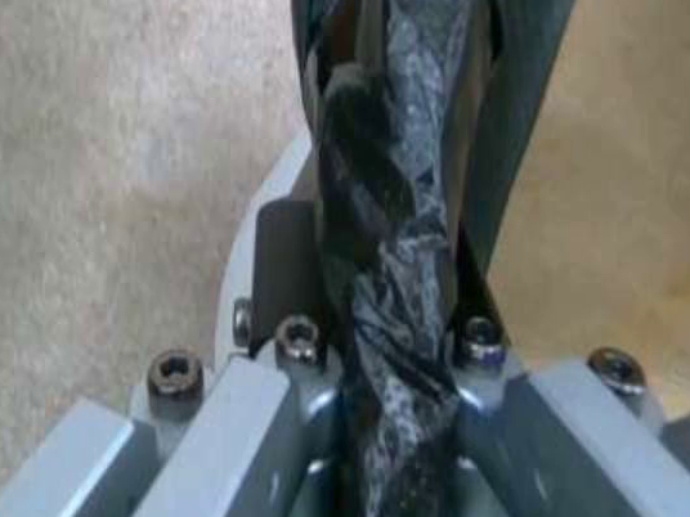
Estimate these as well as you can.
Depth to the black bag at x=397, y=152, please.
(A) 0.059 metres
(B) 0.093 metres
(B)
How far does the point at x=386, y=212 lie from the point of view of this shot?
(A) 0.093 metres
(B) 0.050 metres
(A)
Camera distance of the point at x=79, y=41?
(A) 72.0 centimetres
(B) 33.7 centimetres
(B)
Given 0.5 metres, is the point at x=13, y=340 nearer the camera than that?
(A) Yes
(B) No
(A)
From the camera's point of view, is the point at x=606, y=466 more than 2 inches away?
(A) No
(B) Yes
(B)
